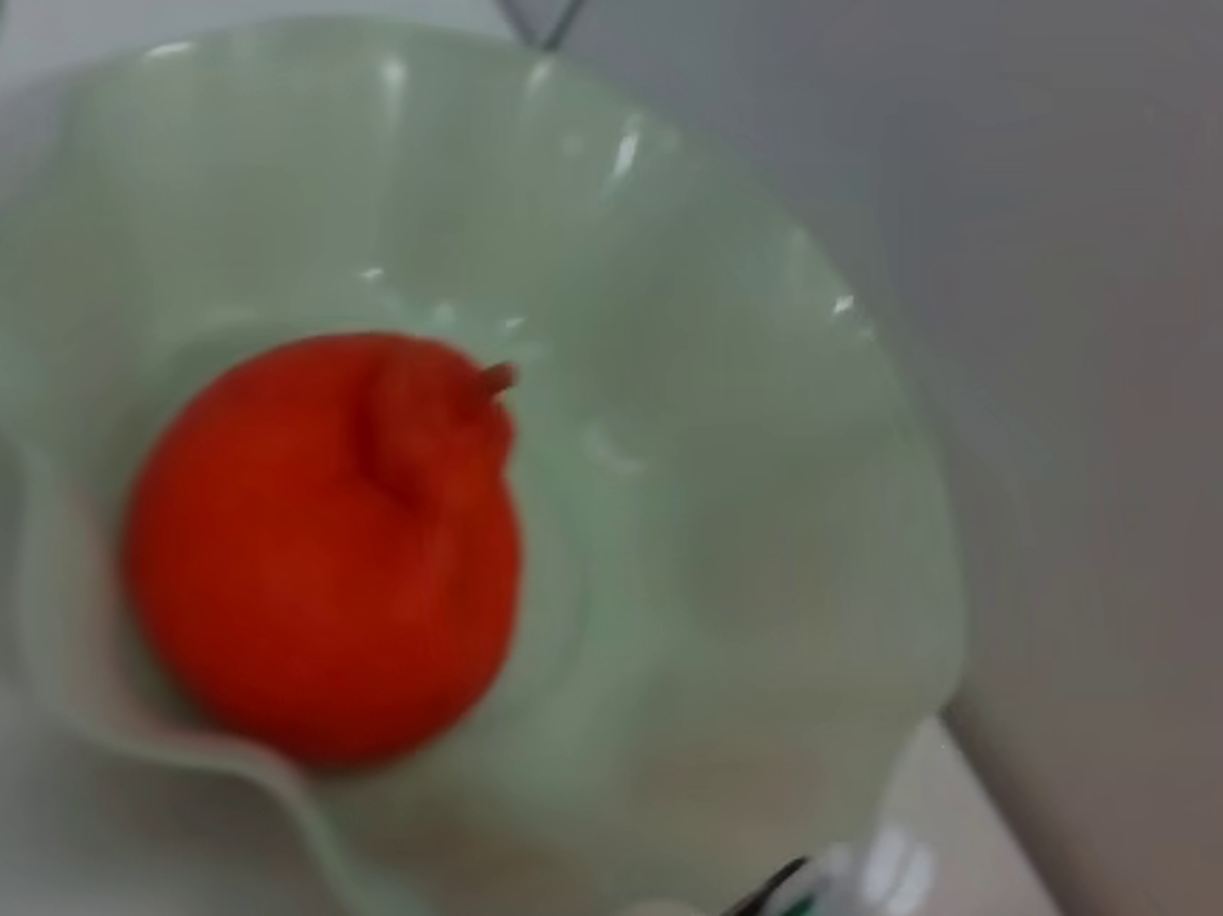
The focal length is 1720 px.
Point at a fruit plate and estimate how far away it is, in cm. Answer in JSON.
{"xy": [740, 630], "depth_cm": 38.1}
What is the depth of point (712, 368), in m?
0.407
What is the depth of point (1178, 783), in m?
0.374
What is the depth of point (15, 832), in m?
0.319
